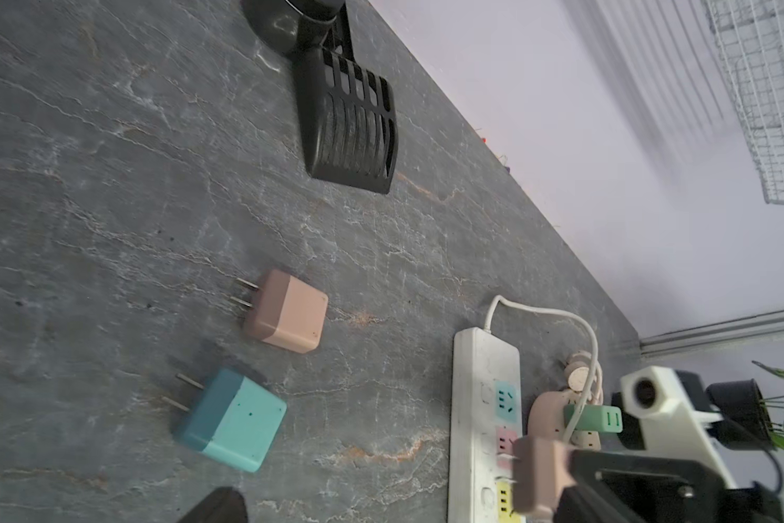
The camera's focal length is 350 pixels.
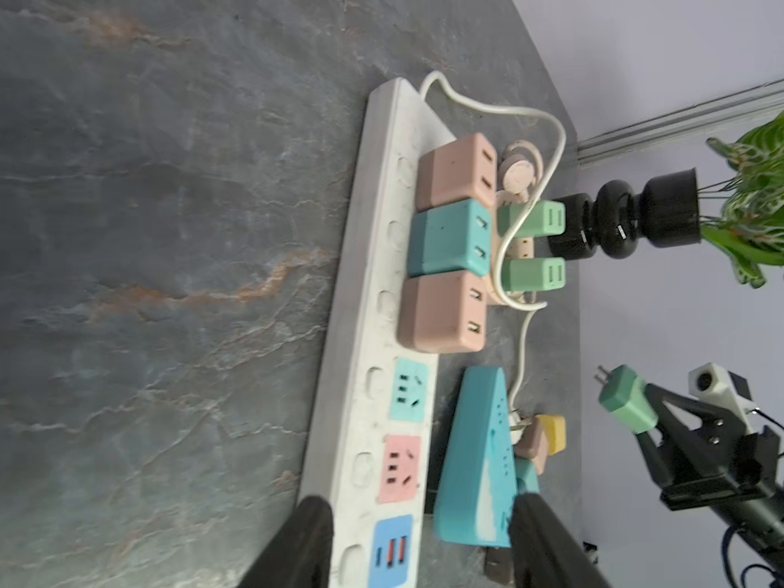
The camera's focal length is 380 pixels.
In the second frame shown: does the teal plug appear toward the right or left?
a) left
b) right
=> b
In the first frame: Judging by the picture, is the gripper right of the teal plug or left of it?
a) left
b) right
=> b
